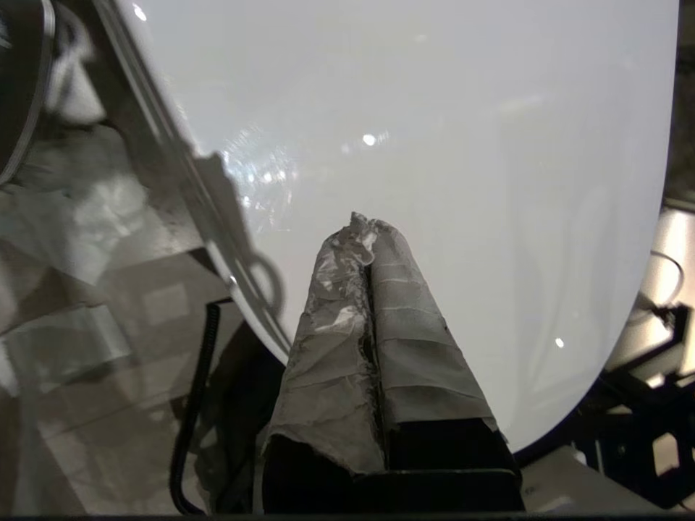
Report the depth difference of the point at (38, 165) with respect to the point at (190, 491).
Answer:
-9.5 in
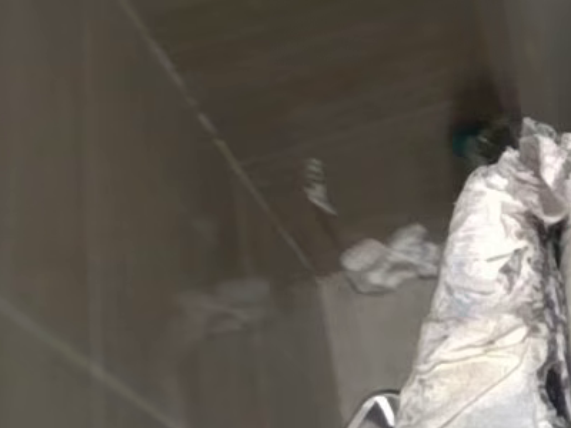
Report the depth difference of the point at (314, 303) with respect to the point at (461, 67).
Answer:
10.8 in
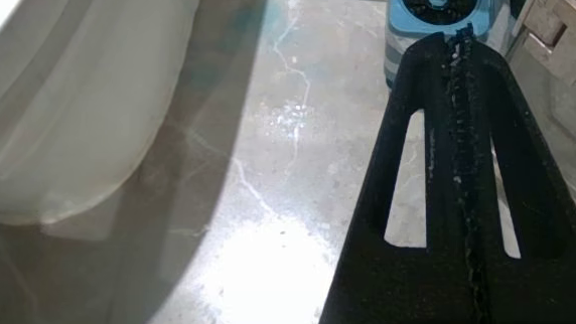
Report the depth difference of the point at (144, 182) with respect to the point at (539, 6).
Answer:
12.3 in
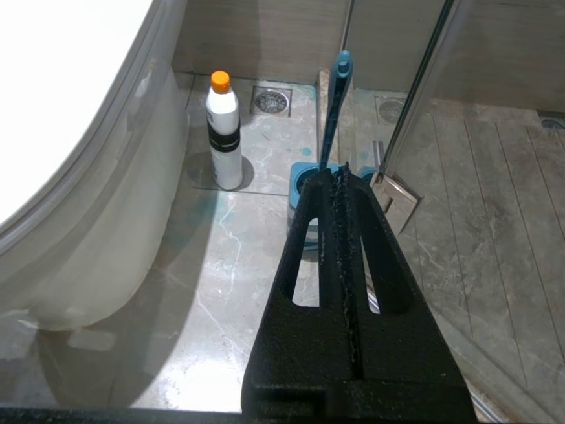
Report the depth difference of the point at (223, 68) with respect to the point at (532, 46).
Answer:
29.4 in
